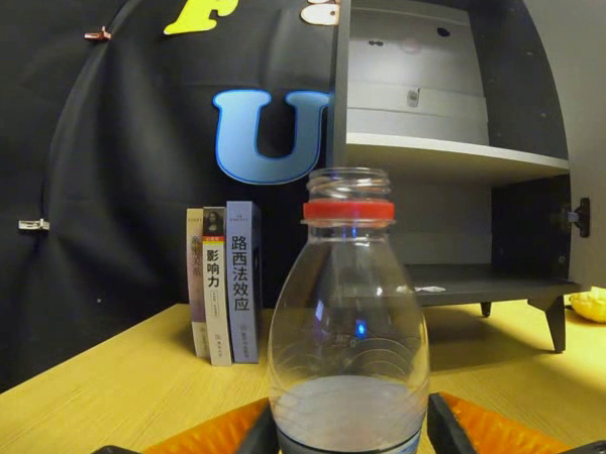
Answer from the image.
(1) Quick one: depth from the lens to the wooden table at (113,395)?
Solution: 0.310m
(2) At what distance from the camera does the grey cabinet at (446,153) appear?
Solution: 0.369m
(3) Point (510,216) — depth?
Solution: 0.538m
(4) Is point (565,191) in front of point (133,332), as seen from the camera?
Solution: Yes
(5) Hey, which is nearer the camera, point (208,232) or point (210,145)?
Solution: Point (208,232)
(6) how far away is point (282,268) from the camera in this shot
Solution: 0.796m
